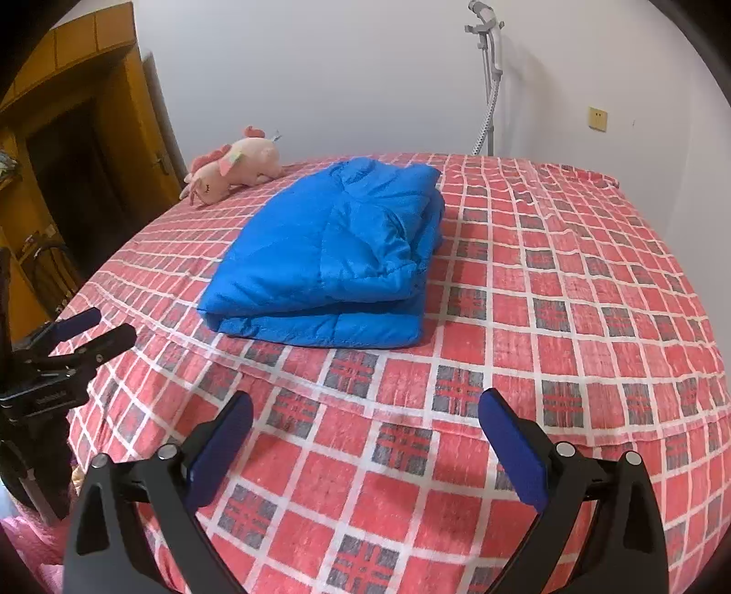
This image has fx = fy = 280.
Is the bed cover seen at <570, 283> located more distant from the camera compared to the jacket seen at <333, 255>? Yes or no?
Yes
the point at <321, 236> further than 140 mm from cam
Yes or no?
Yes
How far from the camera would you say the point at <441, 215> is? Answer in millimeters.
It's 297 mm away.
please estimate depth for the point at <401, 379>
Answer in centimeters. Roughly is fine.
That's 23 cm.
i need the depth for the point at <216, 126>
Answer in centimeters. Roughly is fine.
Roughly 121 cm.
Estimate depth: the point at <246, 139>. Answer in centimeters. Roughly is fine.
Maybe 67 cm.
